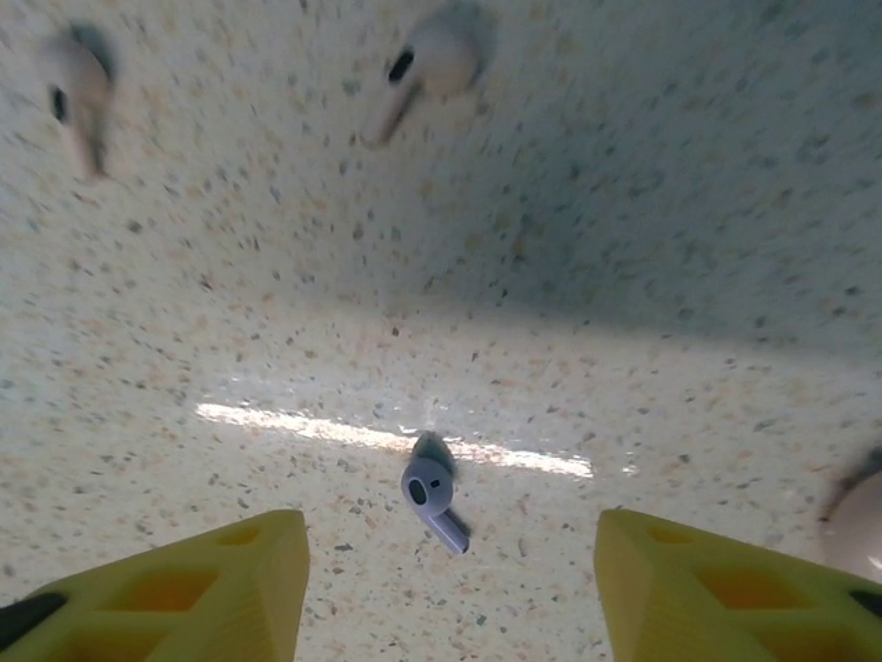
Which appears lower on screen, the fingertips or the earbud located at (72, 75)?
The fingertips.
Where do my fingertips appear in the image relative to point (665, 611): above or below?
Above.
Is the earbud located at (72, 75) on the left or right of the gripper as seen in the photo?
Left.
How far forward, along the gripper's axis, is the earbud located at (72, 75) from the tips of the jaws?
0.074 metres.
